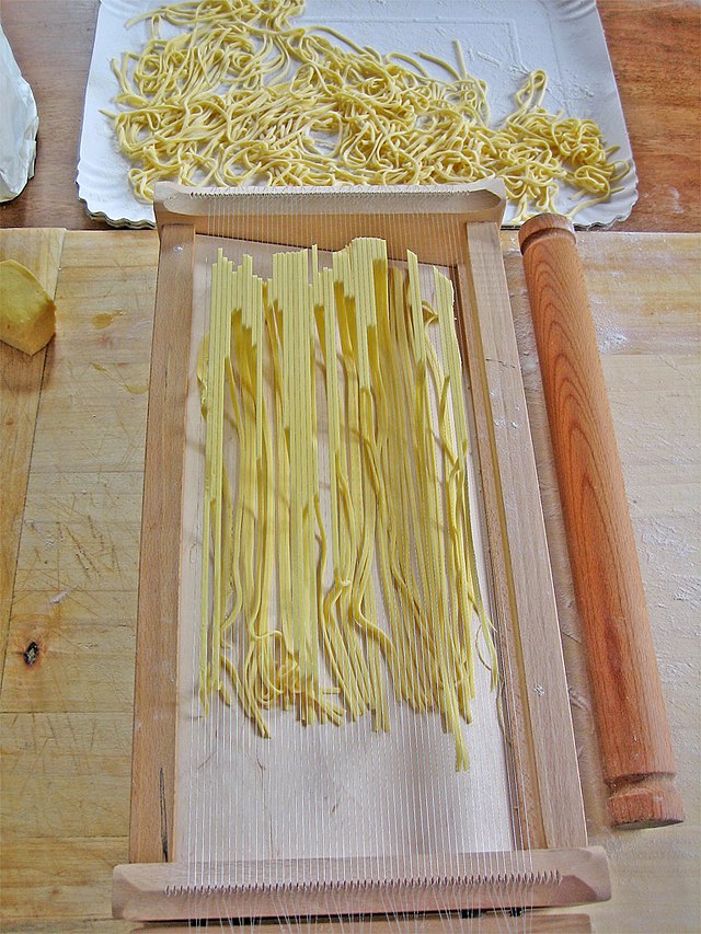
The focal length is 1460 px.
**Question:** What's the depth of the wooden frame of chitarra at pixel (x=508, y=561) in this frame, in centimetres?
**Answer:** 83 centimetres

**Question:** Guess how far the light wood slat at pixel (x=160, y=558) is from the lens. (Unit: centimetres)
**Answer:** 81 centimetres

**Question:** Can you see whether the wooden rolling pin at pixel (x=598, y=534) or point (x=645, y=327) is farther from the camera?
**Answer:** point (x=645, y=327)

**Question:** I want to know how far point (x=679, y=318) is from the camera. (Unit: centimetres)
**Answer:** 106 centimetres

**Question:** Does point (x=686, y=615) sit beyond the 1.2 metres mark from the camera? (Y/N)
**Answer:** N

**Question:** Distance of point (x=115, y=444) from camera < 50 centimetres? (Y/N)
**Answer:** N

